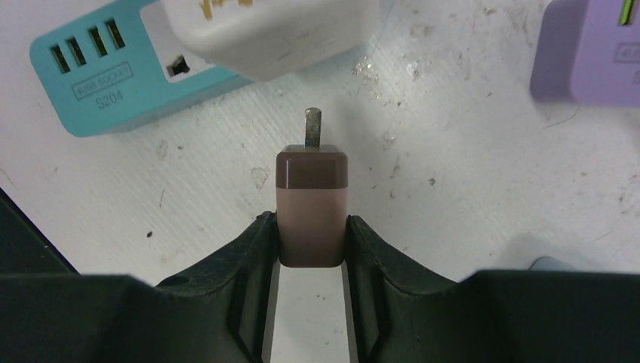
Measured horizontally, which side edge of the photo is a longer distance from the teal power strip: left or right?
Right.
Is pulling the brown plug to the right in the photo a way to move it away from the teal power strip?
Yes.
